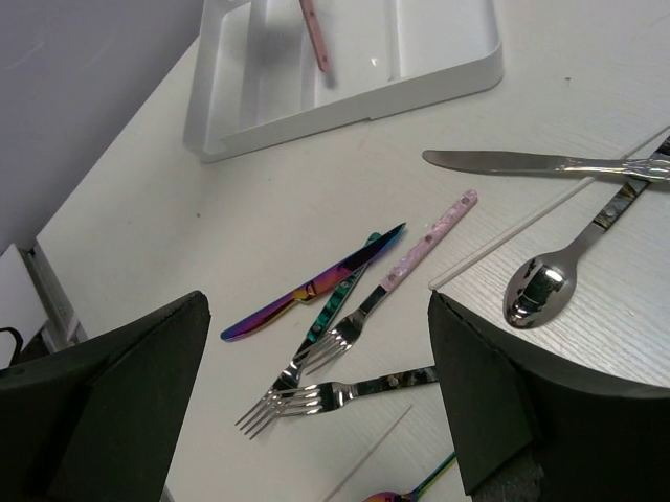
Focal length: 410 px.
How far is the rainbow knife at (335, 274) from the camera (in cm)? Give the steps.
True size ≈ 20.0 cm
Opposite edges: (227, 340), (398, 237)
Size in the image = √((398 - 227)² + (340 - 237)²) = 200 px
Depth = focal length · true size / size in the image = 410 · 20.0 / 200 = 41.0 cm
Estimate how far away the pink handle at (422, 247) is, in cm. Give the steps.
True size ≈ 11.4 cm
Opposite edges: (384, 287), (476, 192)
Size in the image = √((476 - 384)² + (287 - 192)²) = 132 px
Depth = focal length · true size / size in the image = 410 · 11.4 / 132 = 35.4 cm
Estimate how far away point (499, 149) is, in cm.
36.5
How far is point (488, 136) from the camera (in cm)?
37.3
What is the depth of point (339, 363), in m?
0.36
